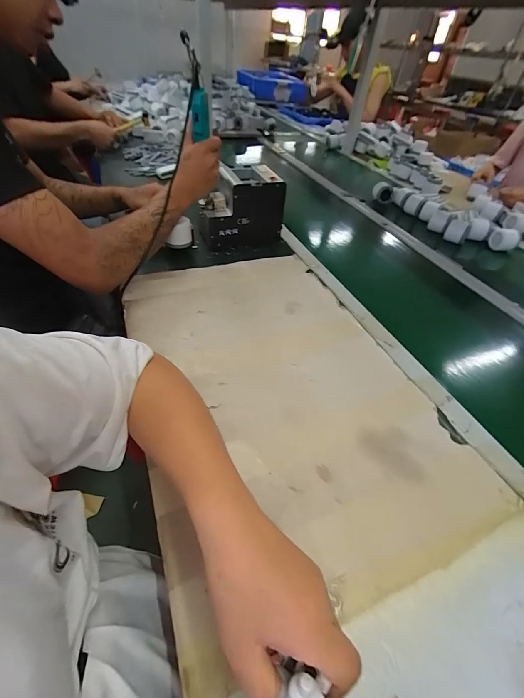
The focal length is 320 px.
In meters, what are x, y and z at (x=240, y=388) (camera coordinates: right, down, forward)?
(-0.032, 0.058, 0.469)

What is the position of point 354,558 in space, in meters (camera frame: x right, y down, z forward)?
(0.095, 0.213, 0.325)

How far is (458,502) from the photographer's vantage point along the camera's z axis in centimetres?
37.5

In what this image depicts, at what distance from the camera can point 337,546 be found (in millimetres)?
331

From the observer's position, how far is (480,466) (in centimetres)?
41.0

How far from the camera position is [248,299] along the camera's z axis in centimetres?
63.5

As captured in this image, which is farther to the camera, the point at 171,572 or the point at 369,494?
the point at 369,494

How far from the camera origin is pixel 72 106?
1338mm

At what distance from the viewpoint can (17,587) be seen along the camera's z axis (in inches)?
7.80

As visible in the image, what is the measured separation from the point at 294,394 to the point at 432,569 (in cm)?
25.0

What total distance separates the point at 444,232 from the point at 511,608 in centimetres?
90.7

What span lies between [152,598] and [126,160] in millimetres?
1384

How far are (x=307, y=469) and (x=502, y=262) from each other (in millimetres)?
934

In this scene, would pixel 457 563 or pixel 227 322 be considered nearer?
pixel 457 563

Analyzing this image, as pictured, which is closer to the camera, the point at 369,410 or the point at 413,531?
the point at 413,531

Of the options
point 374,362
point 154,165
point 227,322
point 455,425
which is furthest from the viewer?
point 154,165

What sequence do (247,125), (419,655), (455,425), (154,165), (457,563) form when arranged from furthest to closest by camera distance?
(247,125), (154,165), (455,425), (457,563), (419,655)

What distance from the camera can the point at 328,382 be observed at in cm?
49.3

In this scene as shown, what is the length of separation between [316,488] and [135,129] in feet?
5.57

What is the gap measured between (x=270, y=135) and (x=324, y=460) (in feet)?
6.11

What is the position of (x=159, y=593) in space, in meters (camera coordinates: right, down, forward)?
(-0.119, 0.283, 0.367)

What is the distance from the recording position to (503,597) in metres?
0.31

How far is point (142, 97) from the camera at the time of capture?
164.2 centimetres
